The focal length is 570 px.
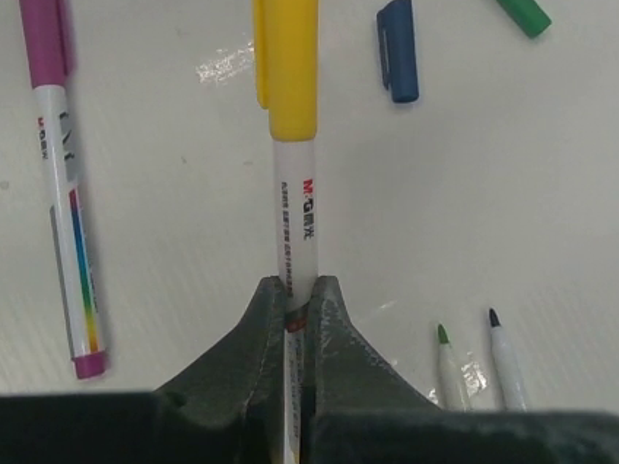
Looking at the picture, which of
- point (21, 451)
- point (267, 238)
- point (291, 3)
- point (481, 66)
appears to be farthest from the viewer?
point (481, 66)

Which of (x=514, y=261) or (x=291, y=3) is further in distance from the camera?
(x=514, y=261)

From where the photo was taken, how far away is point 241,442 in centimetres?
4.8

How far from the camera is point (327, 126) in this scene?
0.221m

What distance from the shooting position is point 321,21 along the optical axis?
22.4cm

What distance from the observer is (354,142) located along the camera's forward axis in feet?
0.731

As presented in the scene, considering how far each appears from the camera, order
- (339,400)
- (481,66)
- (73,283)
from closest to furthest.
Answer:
(339,400) < (73,283) < (481,66)

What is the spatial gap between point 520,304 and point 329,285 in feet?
0.411

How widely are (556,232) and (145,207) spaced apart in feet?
0.547

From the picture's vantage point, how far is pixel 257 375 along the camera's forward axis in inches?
3.44

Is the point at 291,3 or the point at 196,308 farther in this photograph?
the point at 196,308

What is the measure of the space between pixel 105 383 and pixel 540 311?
0.168 metres

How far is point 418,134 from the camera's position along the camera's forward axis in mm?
228

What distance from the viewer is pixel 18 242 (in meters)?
0.196

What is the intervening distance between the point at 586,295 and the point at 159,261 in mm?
174

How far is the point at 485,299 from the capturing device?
0.746 ft

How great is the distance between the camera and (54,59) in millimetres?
196

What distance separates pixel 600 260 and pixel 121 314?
0.194 m

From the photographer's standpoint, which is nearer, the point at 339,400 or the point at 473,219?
the point at 339,400

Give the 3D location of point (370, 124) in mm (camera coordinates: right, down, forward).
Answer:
(24, -43, 225)

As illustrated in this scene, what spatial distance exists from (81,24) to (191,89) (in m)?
0.046

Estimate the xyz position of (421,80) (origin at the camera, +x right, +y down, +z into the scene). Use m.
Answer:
(0.046, -0.063, 0.231)

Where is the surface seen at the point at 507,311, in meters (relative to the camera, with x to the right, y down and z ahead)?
(0.080, 0.032, 0.229)
